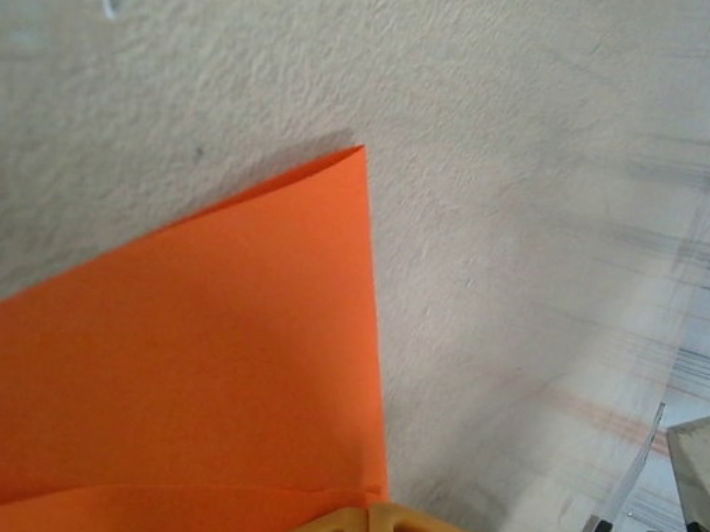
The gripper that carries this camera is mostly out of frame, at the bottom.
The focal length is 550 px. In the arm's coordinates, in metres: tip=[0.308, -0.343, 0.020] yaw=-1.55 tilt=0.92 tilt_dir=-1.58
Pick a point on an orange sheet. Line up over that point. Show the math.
Orange sheet: at (158, 409)
Where the gripper would land: (344, 515)
Gap right in the picture ≈ -0.029 m
Gap up in the picture ≈ 0.041 m
Picture right, in the arm's axes = (cos(yaw), sin(yaw)) = (cos(-1.55), sin(-1.55)) = (0.021, -1.000)
Picture up, in the arm's axes = (-sin(yaw), cos(yaw)) = (1.000, 0.021)
Move = gap right × picture right + gap up × picture up = -0.029 × (0.021, -1.000) + 0.041 × (1.000, 0.021) = (0.040, 0.030) m
New position = tip + move = (0.308, -0.343) + (0.040, 0.030) = (0.348, -0.313) m
Distance to move = √(0.040² + 0.030²) = 0.050 m
Lined up before moving (within 0.02 m)? 0.050 ≥ 0.02, so no
